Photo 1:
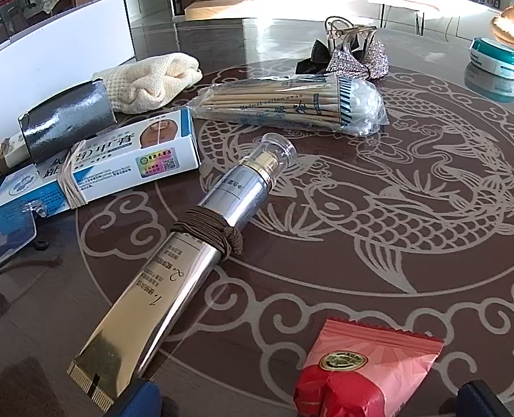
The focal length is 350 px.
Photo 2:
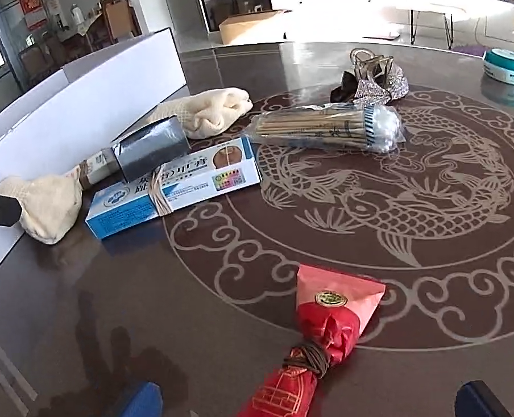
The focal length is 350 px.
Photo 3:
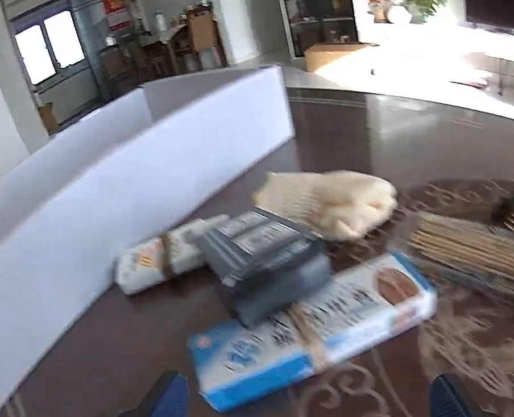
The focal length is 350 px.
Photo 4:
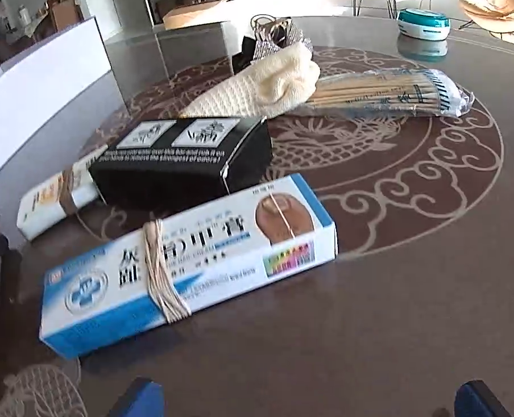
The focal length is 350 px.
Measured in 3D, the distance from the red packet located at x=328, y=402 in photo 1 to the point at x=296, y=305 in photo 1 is 5.4 centimetres.
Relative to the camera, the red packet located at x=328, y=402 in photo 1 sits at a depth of 8.0 centimetres.
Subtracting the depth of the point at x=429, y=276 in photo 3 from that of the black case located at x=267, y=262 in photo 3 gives -3.7 centimetres.
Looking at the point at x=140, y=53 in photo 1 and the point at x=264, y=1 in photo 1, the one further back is the point at x=264, y=1 in photo 1.
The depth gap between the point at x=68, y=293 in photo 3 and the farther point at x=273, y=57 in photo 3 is 382.3 centimetres.
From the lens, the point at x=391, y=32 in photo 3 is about 262.4 centimetres away.
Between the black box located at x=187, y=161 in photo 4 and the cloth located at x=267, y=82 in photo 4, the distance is 9.6 centimetres.
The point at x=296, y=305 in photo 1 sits 13.2 centimetres from the camera.
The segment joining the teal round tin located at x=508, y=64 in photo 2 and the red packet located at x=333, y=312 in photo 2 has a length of 42.5 centimetres.
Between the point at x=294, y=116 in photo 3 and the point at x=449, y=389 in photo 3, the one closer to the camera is the point at x=449, y=389 in photo 3.
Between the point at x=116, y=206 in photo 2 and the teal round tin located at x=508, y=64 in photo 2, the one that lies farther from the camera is the teal round tin located at x=508, y=64 in photo 2.
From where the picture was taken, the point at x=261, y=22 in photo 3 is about 439.3 centimetres away.
